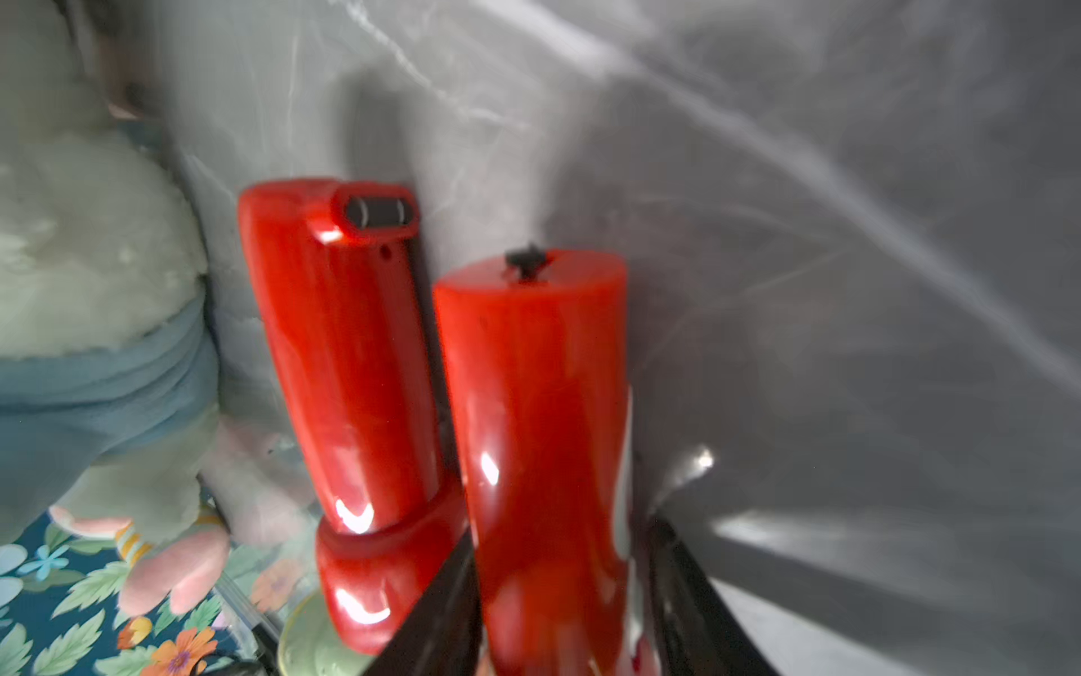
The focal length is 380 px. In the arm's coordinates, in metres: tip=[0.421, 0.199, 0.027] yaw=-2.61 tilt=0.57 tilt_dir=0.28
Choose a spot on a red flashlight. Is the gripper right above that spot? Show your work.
Red flashlight: pixel (352, 362)
Going straight down, the gripper lands at: (560, 545)
Gap right in the image ~ -0.050 m
Gap up in the image ~ 0.042 m
Image right, in the arm's axes = (cos(yaw), sin(yaw)) = (cos(-2.61), sin(-2.61)) = (-0.862, -0.507)
Image up, in the arm's axes = (-sin(yaw), cos(yaw)) = (0.507, -0.862)
Move = gap right * image right + gap up * image up = -0.050 * (-0.862, -0.507) + 0.042 * (0.507, -0.862) = (0.064, -0.011) m
Goal = tip + move = (0.421, 0.199) + (0.064, -0.011) = (0.485, 0.188) m
Distance to move = sqrt(0.064**2 + (-0.011)**2) = 0.065 m
Lined up (within 0.02 m)? 0.065 >= 0.02, so no
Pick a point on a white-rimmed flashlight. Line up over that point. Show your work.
White-rimmed flashlight: pixel (544, 409)
Going straight down, the gripper lands at: (560, 545)
Gap right in the image ~ 0.009 m (measured in the arm's xy plane; from this camera angle, the point appears left of the landing spot)
Gap up in the image ~ 0.049 m
Image right, in the arm's axes = (cos(yaw), sin(yaw)) = (cos(-2.61), sin(-2.61)) = (-0.862, -0.507)
Image up, in the arm's axes = (-sin(yaw), cos(yaw)) = (0.507, -0.862)
Move = gap right * image right + gap up * image up = 0.009 * (-0.862, -0.507) + 0.049 * (0.507, -0.862) = (0.017, -0.047) m
Goal = tip + move = (0.421, 0.199) + (0.017, -0.047) = (0.438, 0.152) m
Distance to move = sqrt(0.017**2 + (-0.047)**2) = 0.050 m
Already lined up (within 0.02 m)? 0.050 >= 0.02, so no
